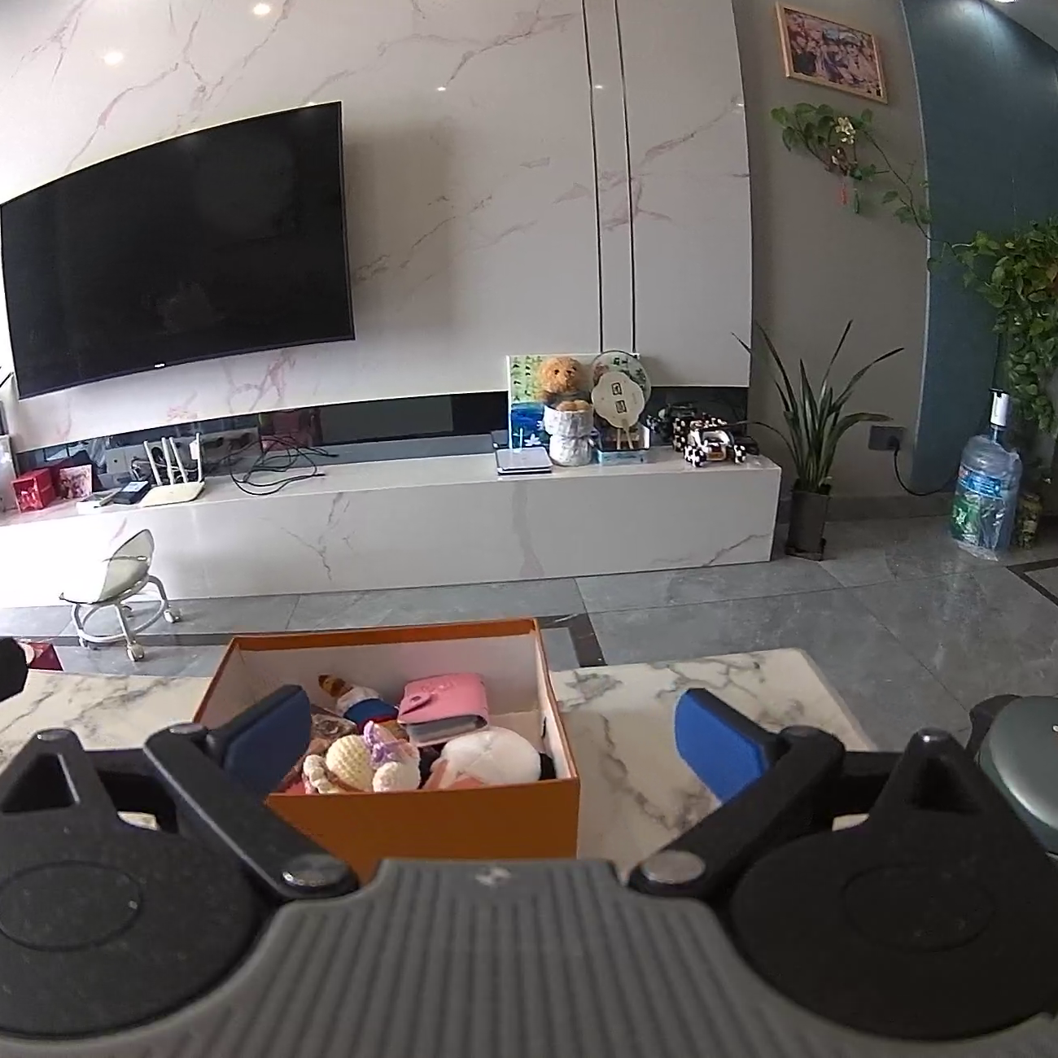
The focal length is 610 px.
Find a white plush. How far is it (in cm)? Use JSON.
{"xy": [490, 754], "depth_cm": 45.6}
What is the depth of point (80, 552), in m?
1.58
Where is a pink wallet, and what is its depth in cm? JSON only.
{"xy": [440, 706], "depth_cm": 50.8}
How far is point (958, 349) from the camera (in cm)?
173.1
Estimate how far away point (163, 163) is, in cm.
127.8
